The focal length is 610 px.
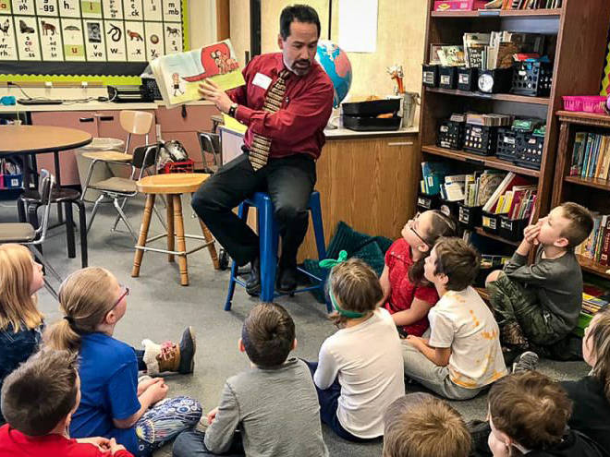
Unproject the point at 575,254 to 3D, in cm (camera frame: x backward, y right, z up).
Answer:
(-295, 131, -13)

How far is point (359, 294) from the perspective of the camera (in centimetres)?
199

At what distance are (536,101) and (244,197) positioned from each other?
1519 millimetres

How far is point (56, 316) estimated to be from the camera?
3068 millimetres

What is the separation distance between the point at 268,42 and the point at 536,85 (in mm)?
3379

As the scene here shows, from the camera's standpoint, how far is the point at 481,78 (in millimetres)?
3256

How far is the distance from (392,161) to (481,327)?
5.18 ft

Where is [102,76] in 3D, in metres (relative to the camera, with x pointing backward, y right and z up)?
(-6.15, -2.05, 1.54)

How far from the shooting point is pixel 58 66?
595 cm

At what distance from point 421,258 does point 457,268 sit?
0.37 metres

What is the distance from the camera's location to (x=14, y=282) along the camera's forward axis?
2.04m

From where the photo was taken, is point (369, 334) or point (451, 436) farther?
point (369, 334)

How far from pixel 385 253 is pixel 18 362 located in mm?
1821

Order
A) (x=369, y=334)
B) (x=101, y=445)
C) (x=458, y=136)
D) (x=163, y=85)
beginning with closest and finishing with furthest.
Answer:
1. (x=101, y=445)
2. (x=369, y=334)
3. (x=163, y=85)
4. (x=458, y=136)

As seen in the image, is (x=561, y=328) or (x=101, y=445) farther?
(x=561, y=328)

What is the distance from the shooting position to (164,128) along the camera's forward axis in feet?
19.4

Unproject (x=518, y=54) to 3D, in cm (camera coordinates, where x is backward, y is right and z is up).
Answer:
(-317, 111, 91)

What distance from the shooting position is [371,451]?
2.07 metres

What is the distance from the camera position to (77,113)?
5.48m

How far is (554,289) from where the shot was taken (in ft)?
8.81

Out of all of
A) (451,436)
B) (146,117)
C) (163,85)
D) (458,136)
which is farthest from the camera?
(146,117)

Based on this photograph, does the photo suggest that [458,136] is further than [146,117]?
No

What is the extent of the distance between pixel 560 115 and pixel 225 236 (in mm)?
1719
